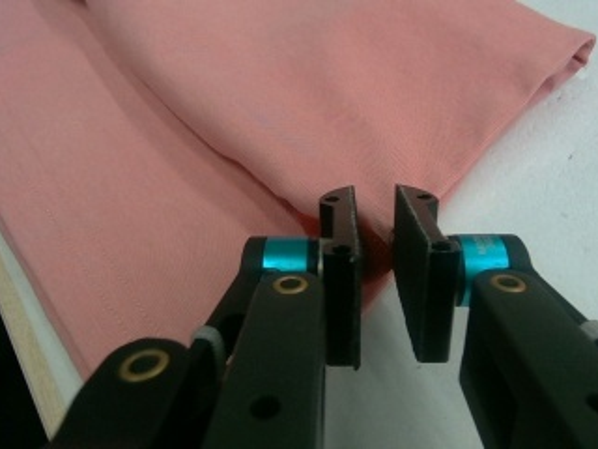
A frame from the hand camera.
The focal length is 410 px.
the cloth at (266, 103) further than 8 cm from cam
(A) Yes
(B) No
Answer: A
Does the spot at pixel (135, 156) sit beyond the 24 cm mark from the camera?
(A) Yes
(B) No
Answer: B
depth of the spot at pixel (114, 131)
(A) 15.9 cm
(B) 31.2 cm
Answer: A
Checking: how far is the spot at pixel (178, 171) from my camera right now?
(A) 70.2 cm
(B) 14.7 cm
(C) 6.7 cm
(D) 32.1 cm
Answer: B
Camera-to-spot at pixel (299, 120) range?
(A) 14.6 cm
(B) 8.8 cm
Answer: A
In three-dimensional space, how far apart are the spot at pixel (129, 176) and the cloth at (266, 103)?
(A) 8.8 cm
(B) 5.4 cm
Answer: B
Give me the range from the camera to the spot at pixel (412, 135).
(A) 24.5 cm
(B) 4.4 cm
(C) 7.8 cm
(D) 13.8 cm
Answer: D
